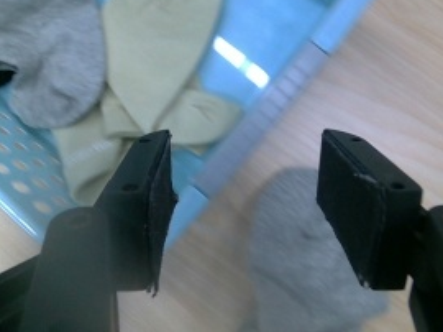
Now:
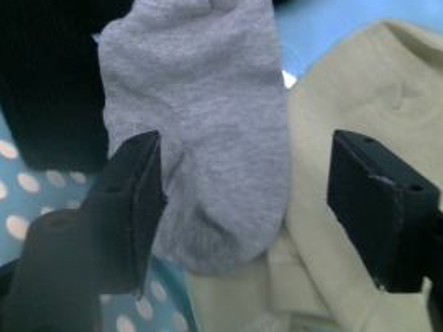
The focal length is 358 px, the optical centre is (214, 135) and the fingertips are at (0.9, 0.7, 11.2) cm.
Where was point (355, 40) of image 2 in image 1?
out of view
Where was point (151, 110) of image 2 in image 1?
[14, 37]
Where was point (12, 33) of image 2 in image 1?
out of view
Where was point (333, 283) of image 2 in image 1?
[139, 109]
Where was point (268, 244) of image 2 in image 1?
[96, 97]
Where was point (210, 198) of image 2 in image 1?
[60, 81]
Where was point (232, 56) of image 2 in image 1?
out of view
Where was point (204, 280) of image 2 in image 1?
[63, 130]
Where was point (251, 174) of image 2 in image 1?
[82, 61]
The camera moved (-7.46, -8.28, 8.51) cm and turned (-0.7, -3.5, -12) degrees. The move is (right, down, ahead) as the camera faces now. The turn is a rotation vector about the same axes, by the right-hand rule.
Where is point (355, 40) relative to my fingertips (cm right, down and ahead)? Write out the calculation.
Match in image 1: out of view, so can't triangulate
Estimated depth ≈ 15.7 cm
Right of the camera = (x − centre x) × depth / focal length = (355 − 214) × 15.7 / 358 = 6.2 cm
Down from the camera = (y − centre y) × depth / focal length = (40 − 135) × 15.7 / 358 = -4.2 cm
Offset = (right, down, depth) − fingertips = (6.2, -4.2, 15.7) − (0.9, 0.7, 11.2) = (5.3, -4.9, 4.5) cm
If I closed now, would that point be between the fingertips? no
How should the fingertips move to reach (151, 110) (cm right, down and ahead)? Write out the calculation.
Match in image 1: (14, 37)
Lens distortion: small
With the camera's turn undone = (14, 37) rotated by (0.7, 3.5, 12) degrees = (65, -1)
Disparity in y = -1 − 110 = -111 px
Pixels from centre = -1 − 135 = -136 px
Depth = (focal length × move down − pixels from centre × move ahead) / disparity = (358 × (-8.28) − (-136) × 8.51) / (-111) = (-2964.24 − (-1157.36)) / (-111) = -1806.88 / (-111) = 16.3 cm
Right of the camera = (x − centre x) × depth / focal length = (151 − 214) × 16.3 / 358 = -2.9 cm
Down from the camera = (y − centre y) × depth / focal length = (110 − 135) × 16.3 / 358 = -1.1 cm
Offset = (right, down, depth) − fingertips = (-2.9, -1.1, 16.3) − (0.9, 0.7, 11.2) = (-3.8, -1.8, 5.1) cm
If I closed now, would that point be between the fingertips? no
